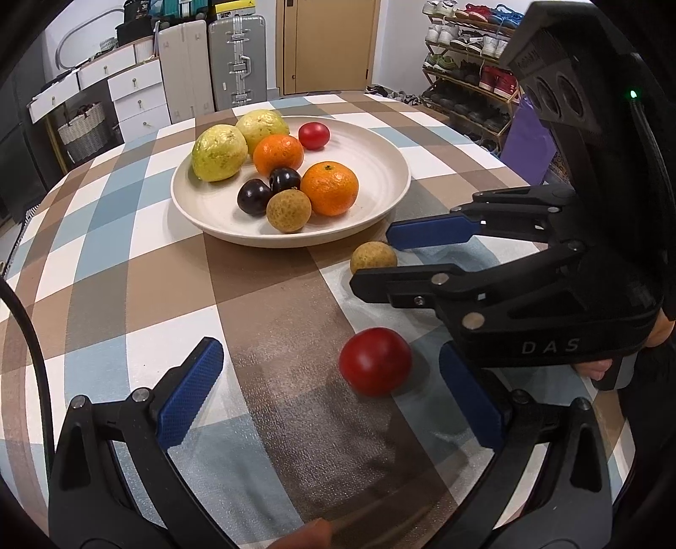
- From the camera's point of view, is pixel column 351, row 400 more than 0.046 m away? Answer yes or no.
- Yes
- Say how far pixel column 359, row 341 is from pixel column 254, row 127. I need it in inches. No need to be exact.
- It comes to 8 in.
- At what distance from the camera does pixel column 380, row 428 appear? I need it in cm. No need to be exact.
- It's 10 cm away.
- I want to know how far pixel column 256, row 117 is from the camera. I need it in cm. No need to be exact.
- Roughly 20 cm from the viewpoint.
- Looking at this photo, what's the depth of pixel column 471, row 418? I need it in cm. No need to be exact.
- I'd say 7 cm.
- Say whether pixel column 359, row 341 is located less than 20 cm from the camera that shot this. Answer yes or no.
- Yes
